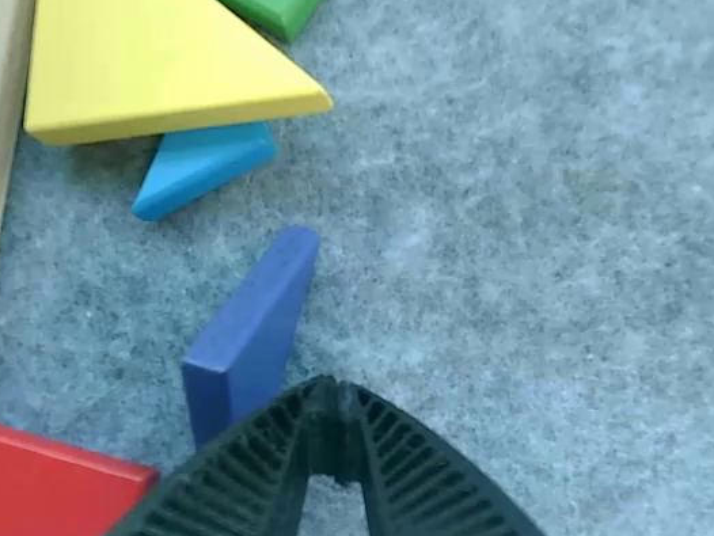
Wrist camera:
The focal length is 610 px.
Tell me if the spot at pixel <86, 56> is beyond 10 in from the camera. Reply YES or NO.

NO

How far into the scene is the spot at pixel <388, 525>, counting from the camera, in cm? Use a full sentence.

The spot at pixel <388, 525> has a depth from the camera of 8.7 cm.

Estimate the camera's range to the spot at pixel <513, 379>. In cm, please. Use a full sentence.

Seen from the camera, the spot at pixel <513, 379> lies at a depth of 13.7 cm.

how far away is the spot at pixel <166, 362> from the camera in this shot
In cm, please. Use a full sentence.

The distance from the camera to the spot at pixel <166, 362> is 14.2 cm.

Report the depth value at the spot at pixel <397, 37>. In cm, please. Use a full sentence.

Relative to the camera, the spot at pixel <397, 37> sits at a depth of 15.0 cm.

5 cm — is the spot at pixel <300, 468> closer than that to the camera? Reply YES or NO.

NO

